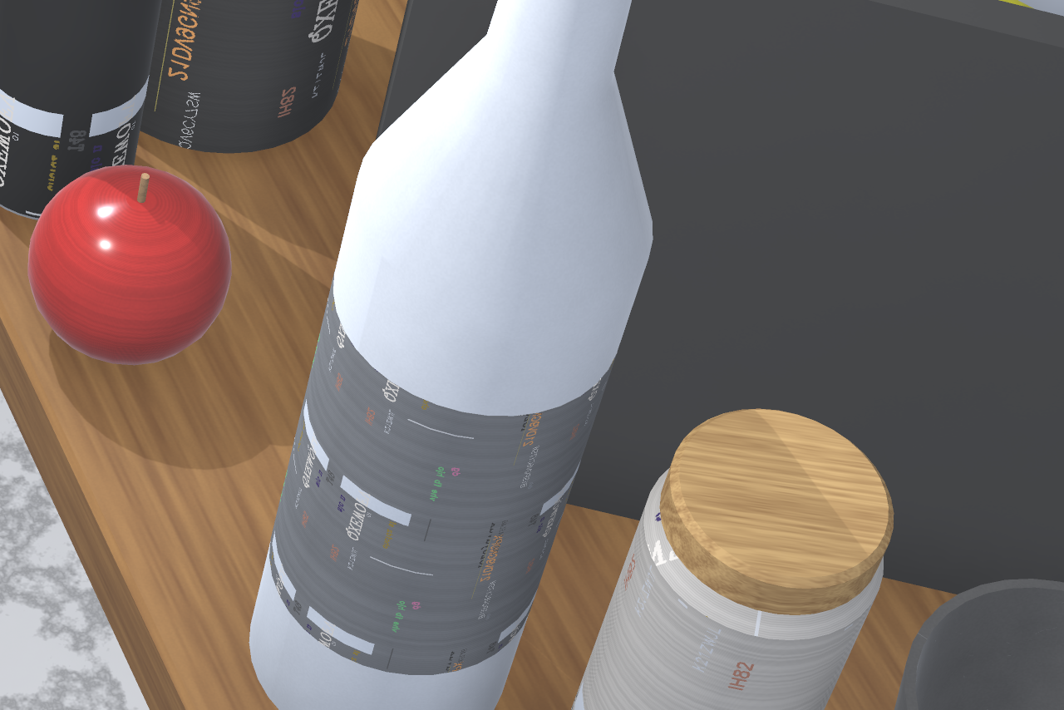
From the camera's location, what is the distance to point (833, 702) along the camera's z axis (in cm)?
99.7

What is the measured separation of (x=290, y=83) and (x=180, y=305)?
11.1 centimetres

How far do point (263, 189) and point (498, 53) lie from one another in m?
0.311

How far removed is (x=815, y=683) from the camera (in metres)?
0.869

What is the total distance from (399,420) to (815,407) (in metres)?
0.178

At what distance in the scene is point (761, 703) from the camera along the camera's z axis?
0.866 m

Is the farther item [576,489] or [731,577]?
[576,489]

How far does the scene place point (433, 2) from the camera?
890 millimetres

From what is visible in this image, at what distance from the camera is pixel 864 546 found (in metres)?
0.846

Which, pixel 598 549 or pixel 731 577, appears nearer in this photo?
pixel 731 577

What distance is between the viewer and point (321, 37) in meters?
1.070

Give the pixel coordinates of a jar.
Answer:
[745, 572]

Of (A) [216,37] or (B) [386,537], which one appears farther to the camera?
(A) [216,37]

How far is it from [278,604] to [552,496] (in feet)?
0.313

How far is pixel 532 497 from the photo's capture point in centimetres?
87.6

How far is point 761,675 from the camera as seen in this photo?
85.7 centimetres

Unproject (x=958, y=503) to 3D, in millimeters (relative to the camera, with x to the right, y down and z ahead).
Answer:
(128, 45, 1006)

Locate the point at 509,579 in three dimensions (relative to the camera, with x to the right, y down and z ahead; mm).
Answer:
(-6, 60, 903)
